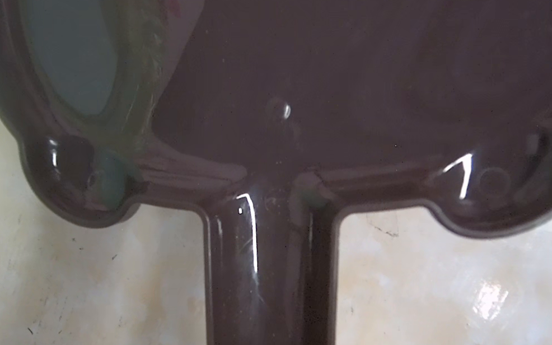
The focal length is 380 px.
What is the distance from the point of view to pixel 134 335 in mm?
175

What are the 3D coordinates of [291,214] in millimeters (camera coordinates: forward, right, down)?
(82, 3, 9)

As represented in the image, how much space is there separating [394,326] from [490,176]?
0.314 feet

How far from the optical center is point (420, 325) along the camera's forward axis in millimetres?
154

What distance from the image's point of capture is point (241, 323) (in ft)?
0.259

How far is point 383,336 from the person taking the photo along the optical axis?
0.156m

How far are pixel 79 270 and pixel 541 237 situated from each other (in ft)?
0.667

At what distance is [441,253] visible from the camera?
152 millimetres

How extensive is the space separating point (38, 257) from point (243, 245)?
154 millimetres

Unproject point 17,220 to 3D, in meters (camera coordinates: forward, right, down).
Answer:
(0.184, -0.131, 0.023)

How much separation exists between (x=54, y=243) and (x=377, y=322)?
0.520 ft

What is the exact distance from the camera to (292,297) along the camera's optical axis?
0.261 ft

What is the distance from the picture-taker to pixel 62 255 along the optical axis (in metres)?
0.180

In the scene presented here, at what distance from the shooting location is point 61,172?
0.300 feet

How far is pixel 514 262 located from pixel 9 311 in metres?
0.240

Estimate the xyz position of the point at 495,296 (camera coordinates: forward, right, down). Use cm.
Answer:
(14.9, 8.8, 4.7)

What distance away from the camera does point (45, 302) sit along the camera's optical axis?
183 millimetres
